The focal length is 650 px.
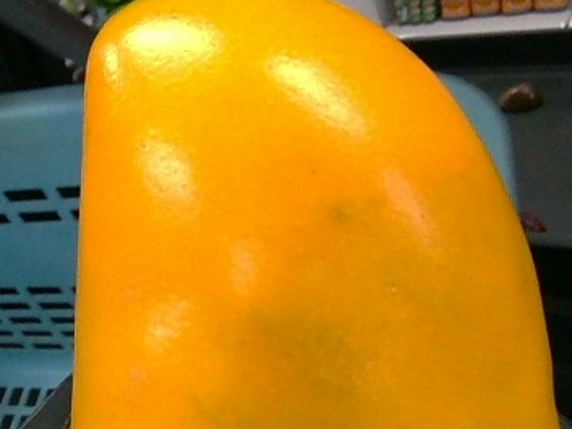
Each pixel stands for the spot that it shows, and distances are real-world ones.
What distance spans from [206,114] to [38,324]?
1.211ft

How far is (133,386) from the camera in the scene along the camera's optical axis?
65 millimetres

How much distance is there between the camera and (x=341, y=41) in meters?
0.077

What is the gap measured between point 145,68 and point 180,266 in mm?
24

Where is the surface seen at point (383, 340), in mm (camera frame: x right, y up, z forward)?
(10, -13, 66)

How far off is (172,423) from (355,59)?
45mm

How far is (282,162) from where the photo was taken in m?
0.068

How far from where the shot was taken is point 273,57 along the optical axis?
0.073 meters

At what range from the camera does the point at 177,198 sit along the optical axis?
68 millimetres

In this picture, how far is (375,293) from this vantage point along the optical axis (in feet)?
0.219

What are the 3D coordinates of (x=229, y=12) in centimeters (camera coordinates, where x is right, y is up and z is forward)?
(-0.7, 2.4, 7.6)

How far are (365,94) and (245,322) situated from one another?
29 millimetres

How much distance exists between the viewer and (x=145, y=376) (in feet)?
0.212

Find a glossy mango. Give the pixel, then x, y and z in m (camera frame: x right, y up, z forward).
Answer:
(315, 316), at (0.003, -0.010, 0.065)

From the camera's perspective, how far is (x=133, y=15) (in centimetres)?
7.8
